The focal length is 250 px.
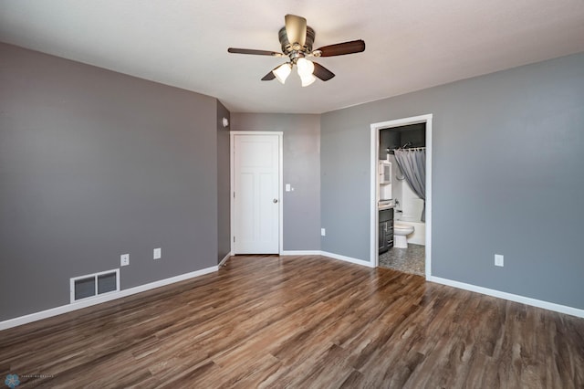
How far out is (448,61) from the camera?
8.07 feet

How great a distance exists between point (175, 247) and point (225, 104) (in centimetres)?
216

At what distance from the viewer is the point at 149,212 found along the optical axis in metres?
2.96

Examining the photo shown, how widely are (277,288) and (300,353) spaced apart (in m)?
1.16

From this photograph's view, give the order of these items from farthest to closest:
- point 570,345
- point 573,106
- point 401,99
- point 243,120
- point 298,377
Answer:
point 243,120, point 401,99, point 573,106, point 570,345, point 298,377

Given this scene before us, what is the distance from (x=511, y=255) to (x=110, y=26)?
4191 mm

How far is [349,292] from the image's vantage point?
2861 mm

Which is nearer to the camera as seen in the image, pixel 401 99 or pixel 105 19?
pixel 105 19

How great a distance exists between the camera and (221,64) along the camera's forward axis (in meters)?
2.52

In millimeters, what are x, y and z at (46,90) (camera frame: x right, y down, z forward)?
(-2233, -940, 2301)

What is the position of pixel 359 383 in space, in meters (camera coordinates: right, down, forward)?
(0.42, 1.17, 1.56)

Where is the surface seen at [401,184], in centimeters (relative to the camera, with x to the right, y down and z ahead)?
(237, -21, 547)

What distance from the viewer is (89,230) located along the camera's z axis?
255 cm

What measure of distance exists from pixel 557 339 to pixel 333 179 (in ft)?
9.68

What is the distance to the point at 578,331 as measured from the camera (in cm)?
208

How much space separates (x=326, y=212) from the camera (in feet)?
14.0

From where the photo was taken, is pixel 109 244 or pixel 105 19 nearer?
pixel 105 19

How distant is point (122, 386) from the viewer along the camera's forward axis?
5.04ft

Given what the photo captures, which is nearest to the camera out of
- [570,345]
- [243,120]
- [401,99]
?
[570,345]

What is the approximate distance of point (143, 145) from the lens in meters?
2.91

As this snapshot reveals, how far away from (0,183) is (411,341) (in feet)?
11.7

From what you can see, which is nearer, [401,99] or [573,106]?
[573,106]

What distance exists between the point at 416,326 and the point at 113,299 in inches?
119
